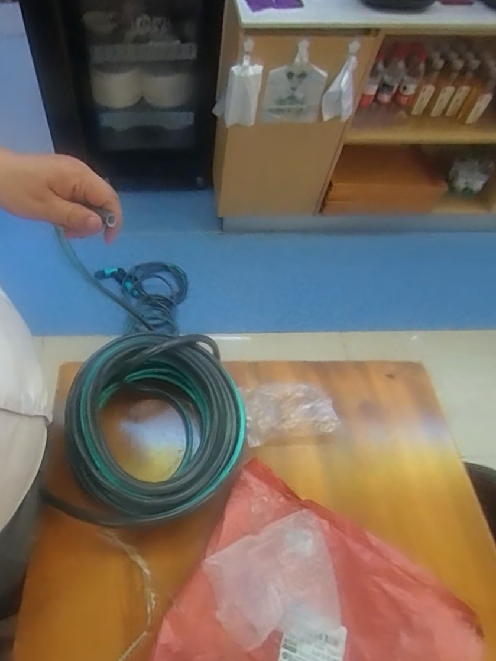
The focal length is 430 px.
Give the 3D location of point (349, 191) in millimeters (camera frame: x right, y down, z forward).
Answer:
(416, -630, 1984)

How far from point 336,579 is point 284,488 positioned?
0.130m

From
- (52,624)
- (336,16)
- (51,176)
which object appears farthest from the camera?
(336,16)

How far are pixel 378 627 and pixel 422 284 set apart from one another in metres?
1.795

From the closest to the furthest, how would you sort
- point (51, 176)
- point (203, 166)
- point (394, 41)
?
1. point (51, 176)
2. point (394, 41)
3. point (203, 166)

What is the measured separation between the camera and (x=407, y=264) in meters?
2.184

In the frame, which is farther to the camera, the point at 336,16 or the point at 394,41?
the point at 394,41

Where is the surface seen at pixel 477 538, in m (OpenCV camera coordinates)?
(0.337, 0.314, 0.745)

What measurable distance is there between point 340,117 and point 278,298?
755mm

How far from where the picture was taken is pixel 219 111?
5.071 ft

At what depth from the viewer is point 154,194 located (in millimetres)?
1957

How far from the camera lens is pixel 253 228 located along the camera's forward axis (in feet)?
6.756

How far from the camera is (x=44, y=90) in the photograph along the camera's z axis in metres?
1.601

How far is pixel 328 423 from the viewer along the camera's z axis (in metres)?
0.765

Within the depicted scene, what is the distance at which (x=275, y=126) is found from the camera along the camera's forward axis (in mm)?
1639

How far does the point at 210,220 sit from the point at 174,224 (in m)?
0.173

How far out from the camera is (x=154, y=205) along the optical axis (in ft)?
6.405

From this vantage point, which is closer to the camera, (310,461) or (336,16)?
(310,461)

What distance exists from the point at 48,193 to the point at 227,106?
132.2 cm

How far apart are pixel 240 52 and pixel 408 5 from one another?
56.5 centimetres

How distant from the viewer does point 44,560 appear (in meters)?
0.590

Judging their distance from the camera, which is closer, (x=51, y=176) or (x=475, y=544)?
(x=51, y=176)

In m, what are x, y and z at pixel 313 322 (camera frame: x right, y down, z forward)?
(0.256, -0.046, 1.953)
